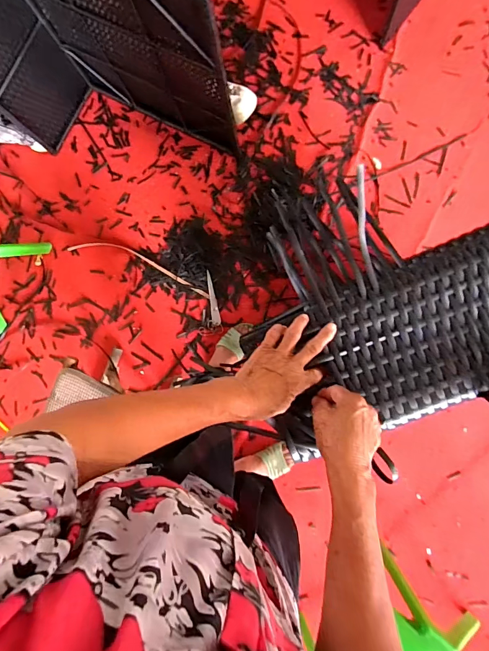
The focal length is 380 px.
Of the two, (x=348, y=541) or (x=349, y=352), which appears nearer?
(x=348, y=541)

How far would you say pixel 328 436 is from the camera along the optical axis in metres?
0.430

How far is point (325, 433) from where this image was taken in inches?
17.21

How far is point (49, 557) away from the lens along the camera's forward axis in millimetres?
197

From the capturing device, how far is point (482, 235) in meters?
0.506

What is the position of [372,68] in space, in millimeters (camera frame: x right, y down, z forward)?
(398, -821, 1197)

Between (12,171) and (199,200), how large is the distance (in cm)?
71.4

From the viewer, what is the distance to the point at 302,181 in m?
1.207

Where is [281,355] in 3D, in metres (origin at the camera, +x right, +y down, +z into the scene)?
(0.044, 0.036, 0.486)

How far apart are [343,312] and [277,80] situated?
105.8cm

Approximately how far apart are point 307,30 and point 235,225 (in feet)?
2.260

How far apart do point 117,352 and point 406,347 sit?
965mm

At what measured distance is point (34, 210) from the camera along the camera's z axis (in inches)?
50.84

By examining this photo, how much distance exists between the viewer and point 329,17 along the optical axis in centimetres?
121.2

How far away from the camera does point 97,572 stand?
0.209 meters

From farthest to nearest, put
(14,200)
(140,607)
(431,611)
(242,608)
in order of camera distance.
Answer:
1. (14,200)
2. (431,611)
3. (242,608)
4. (140,607)

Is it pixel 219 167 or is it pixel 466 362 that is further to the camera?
pixel 219 167

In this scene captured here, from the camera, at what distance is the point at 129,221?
126.0 centimetres

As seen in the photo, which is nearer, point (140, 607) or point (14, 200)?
point (140, 607)

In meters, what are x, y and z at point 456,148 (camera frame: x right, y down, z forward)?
(0.618, -0.528, 1.151)

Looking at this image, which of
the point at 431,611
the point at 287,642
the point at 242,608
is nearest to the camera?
the point at 242,608

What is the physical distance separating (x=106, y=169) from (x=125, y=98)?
23.7 cm

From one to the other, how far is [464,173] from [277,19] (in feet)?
2.595
